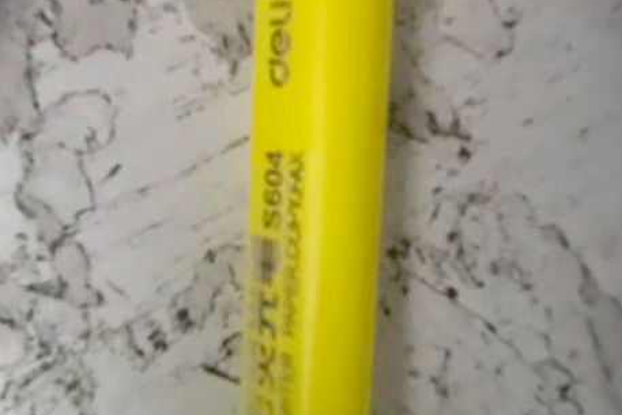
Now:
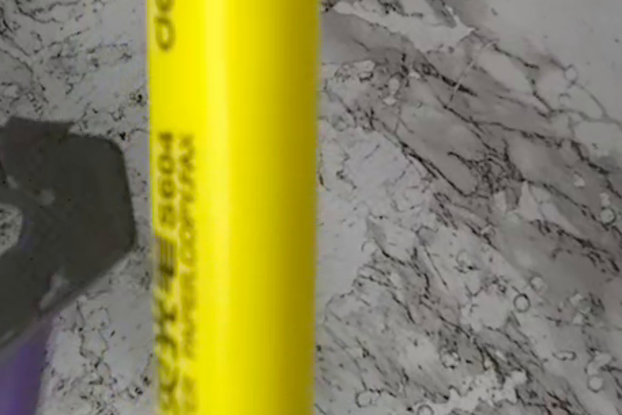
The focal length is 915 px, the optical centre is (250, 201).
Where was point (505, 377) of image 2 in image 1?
out of view
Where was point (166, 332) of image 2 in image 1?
moved
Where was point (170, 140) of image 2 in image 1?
moved
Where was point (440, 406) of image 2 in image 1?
out of view
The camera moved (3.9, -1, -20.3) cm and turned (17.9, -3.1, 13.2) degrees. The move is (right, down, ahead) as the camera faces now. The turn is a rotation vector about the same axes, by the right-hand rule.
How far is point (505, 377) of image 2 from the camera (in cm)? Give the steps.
Match in image 1: out of view, so can't triangulate
Depth ≈ 29.9 cm
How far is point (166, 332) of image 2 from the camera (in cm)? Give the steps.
Match in image 1: it moved, so can't triangulate
Depth ≈ 8.0 cm
